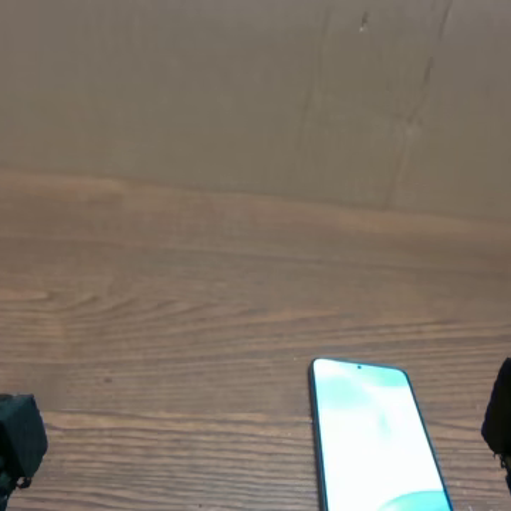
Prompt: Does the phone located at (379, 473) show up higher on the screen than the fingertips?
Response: No

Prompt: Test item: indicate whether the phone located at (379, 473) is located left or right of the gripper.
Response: Right

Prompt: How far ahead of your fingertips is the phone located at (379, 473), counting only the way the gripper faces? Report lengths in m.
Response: 0.119 m

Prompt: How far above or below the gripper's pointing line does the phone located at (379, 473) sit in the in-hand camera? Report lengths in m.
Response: Down: 0.165 m

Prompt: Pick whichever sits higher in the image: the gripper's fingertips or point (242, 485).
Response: The gripper's fingertips

